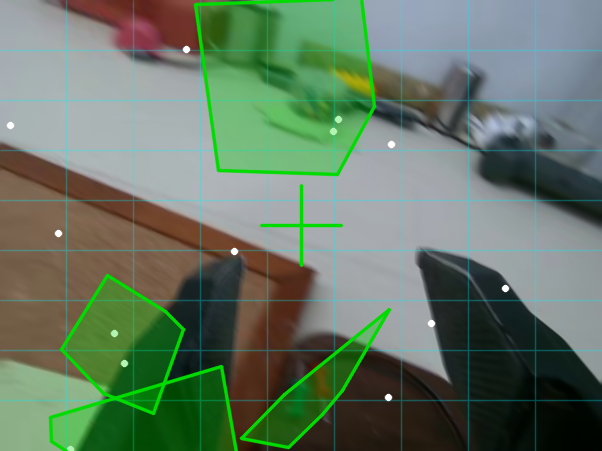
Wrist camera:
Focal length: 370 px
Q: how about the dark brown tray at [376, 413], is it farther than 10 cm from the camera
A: Yes.
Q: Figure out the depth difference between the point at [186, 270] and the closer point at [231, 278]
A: My estimate is 10.0 cm.
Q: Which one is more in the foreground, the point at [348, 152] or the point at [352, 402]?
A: Going with the point at [352, 402].
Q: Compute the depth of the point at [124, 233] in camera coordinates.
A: Looks like 19.8 cm.
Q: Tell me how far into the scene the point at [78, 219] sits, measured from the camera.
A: The camera is 19.7 cm from the point at [78, 219].
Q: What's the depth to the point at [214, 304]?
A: 7.5 cm or so.
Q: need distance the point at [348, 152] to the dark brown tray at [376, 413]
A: That's roughly 28.1 cm.
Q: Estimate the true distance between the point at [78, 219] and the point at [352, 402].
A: Somewhere around 16.7 cm.
